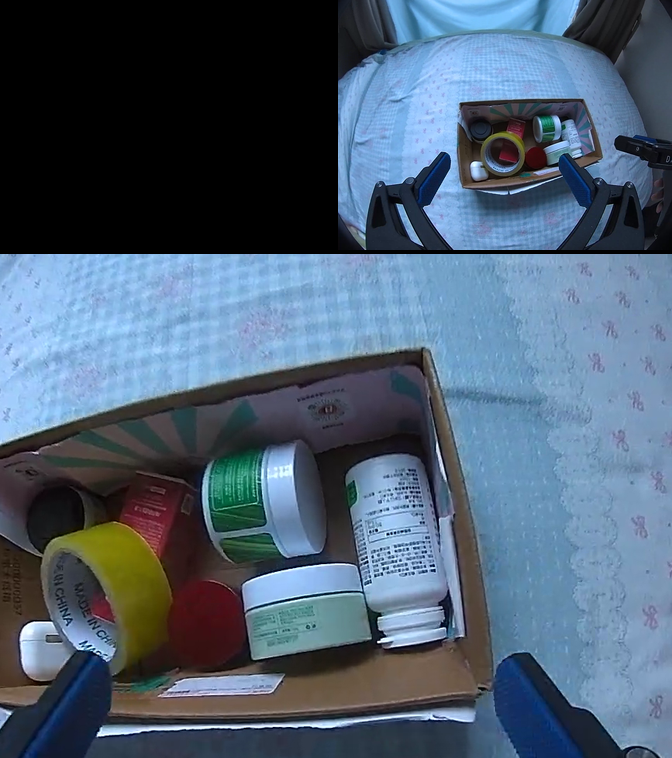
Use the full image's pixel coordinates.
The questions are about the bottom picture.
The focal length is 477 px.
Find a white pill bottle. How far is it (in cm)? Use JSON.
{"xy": [396, 539], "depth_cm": 25.4}
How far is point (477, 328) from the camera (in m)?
0.312
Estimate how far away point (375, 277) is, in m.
0.341
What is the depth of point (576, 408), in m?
0.284
